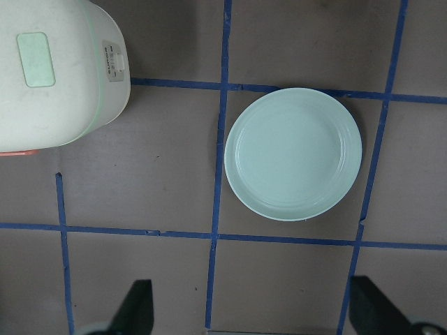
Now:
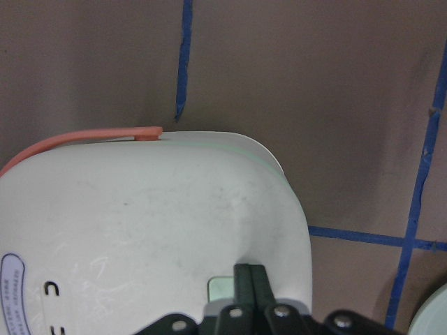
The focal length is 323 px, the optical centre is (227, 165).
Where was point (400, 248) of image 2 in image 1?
[219, 91]
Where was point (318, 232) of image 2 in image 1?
[161, 83]
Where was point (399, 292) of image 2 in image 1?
[223, 125]
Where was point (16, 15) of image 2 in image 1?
out of view
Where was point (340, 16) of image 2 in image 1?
out of view
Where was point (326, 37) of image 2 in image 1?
out of view
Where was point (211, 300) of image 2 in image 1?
[20, 48]
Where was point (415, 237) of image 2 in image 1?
[228, 82]
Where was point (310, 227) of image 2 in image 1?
[153, 79]
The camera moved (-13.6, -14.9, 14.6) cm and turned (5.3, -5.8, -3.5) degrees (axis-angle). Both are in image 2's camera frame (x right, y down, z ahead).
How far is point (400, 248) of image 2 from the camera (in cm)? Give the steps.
In image 1: (219, 91)
Lens distortion: small
With the camera's turn undone = (219, 91) rotated by (-5.3, 5.8, 3.5) degrees = (255, 122)
Shift in x = 255 - 400 = -145 px
Pixels from centre = 255 - 227 = 28 px
Depth = (focal length * move right - pixels from centre * move ahead) / shift = (323 * (-13.6) - 28 * 14.6) / (-145) = (-4392.8 - 408.8) / (-145) = -4801.6 / (-145) = 33.1 cm
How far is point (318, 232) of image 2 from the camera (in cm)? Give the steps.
In image 1: (161, 83)
Lens distortion: small
With the camera's turn undone = (161, 83) rotated by (-5.3, 5.8, 3.5) degrees = (199, 112)
Shift in y = 112 - 232 = -120 px
Pixels from centre = 112 - 165 = -53 px
Depth = (focal length * move down - pixels from centre * move ahead) / shift = (323 * (-14.9) - (-53) * 14.6) / (-120) = (-4812.7 - (-773.8)) / (-120) = -4038.9 / (-120) = 33.7 cm
